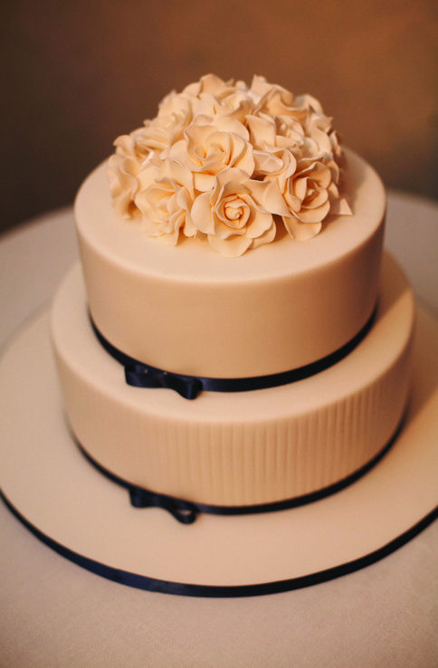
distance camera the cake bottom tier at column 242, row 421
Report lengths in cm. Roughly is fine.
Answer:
61 cm
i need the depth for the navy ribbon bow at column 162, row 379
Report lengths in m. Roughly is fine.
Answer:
0.63 m
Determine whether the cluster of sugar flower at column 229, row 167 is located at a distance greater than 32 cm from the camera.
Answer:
yes
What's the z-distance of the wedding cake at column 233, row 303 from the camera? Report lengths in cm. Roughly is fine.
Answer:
59 cm
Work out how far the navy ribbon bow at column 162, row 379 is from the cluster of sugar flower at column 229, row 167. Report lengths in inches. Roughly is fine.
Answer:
6 in
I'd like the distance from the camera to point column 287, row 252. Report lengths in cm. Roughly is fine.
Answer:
60 cm
